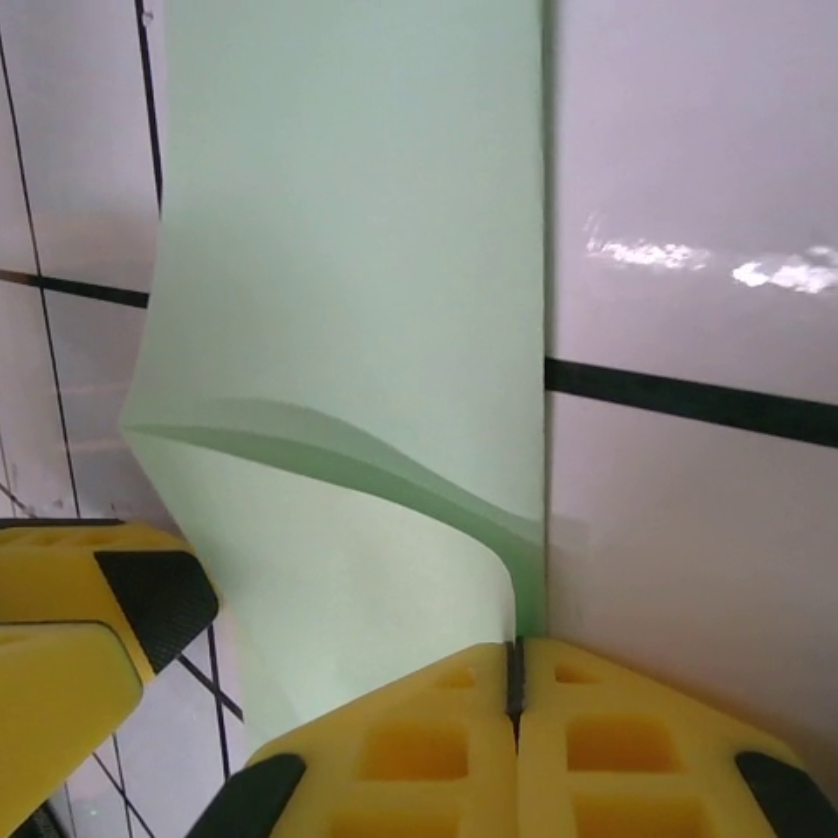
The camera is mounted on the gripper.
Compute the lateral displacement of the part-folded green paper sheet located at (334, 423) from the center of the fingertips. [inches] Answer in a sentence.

For the fingers to line up with the part-folded green paper sheet located at (334, 423), the hand should shift 1.2 in to the left.

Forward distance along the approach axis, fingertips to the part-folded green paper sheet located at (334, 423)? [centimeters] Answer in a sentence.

The approach-axis offset between the TCP and the part-folded green paper sheet located at (334, 423) is 3.6 cm.

